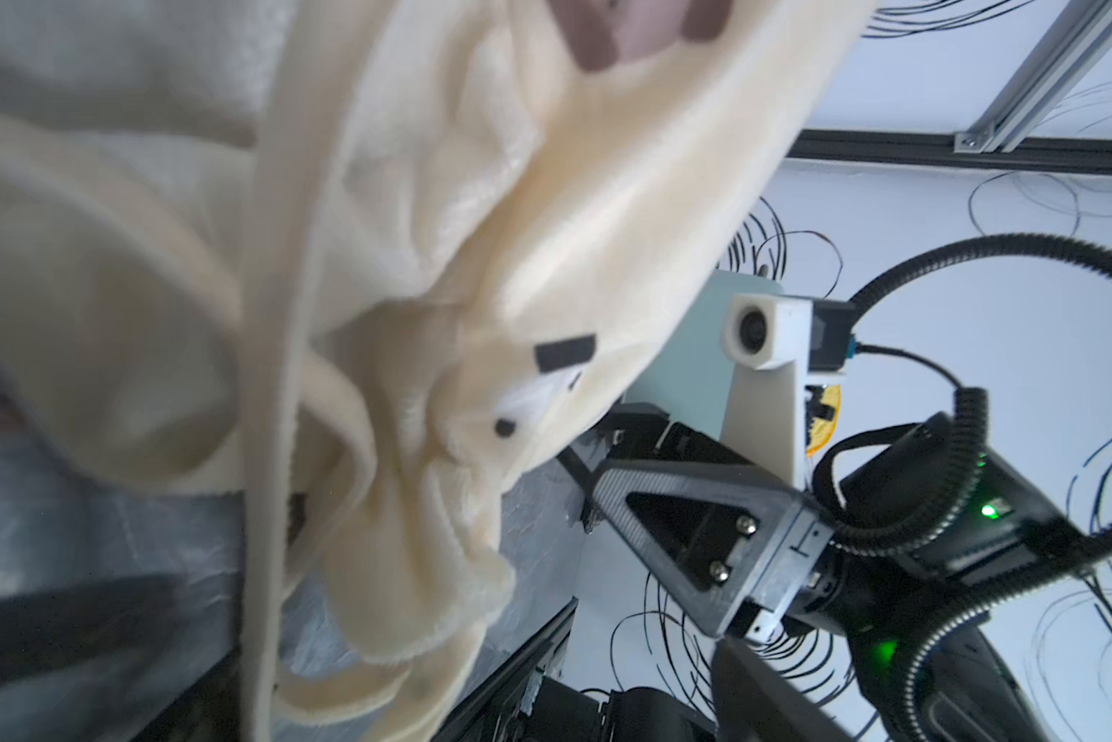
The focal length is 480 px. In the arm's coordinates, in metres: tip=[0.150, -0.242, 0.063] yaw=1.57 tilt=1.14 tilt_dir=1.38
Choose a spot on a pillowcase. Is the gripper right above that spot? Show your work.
Pillowcase: pixel (544, 210)
Going straight down, the gripper lands at: (421, 597)
Gap right in the image ≈ 0.035 m
Gap up in the image ≈ 0.067 m
Image right, in the arm's axes = (cos(yaw), sin(yaw)) = (cos(1.57), sin(1.57)) = (0.001, 1.000)
Image up, in the arm's axes = (-sin(yaw), cos(yaw)) = (-1.000, 0.001)
Move = gap right × image right + gap up × image up = 0.035 × (0.001, 1.000) + 0.067 × (-1.000, 0.001) = (-0.067, 0.035) m
Target = tip + move = (0.150, -0.242) + (-0.067, 0.035) = (0.083, -0.207) m
Distance to move = √((-0.067)² + 0.035²) = 0.076 m
Lined up (within 0.02 m)? 0.076 ≥ 0.02, so no
